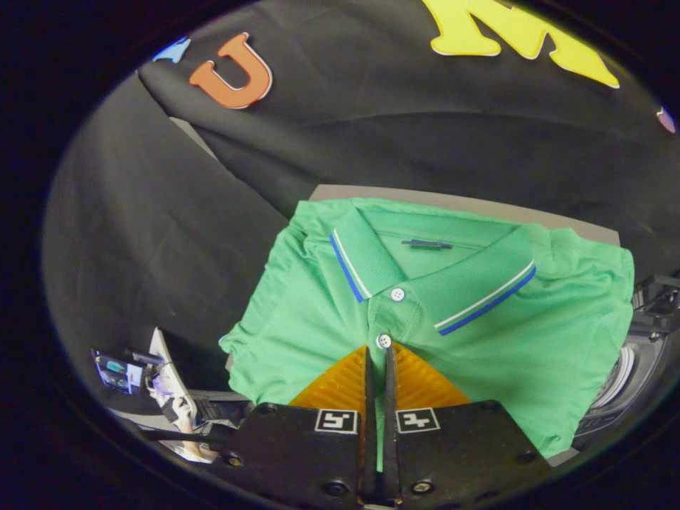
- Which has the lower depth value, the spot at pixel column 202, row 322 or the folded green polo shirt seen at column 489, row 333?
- It looks like the folded green polo shirt seen at column 489, row 333 is nearer.
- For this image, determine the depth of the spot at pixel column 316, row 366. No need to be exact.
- Maybe 15 cm.
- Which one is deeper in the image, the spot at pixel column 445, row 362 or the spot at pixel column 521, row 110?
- My answer is the spot at pixel column 521, row 110.
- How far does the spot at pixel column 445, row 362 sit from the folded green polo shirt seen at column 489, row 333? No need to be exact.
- About 3 cm apart.
